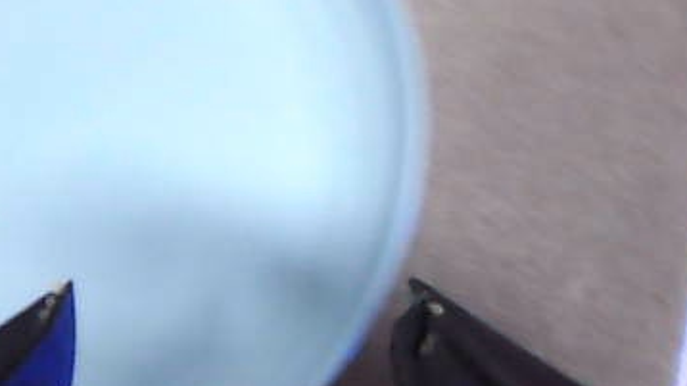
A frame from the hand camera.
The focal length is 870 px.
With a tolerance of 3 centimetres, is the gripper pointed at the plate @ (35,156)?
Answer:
no
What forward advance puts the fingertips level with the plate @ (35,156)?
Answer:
~0.112 metres
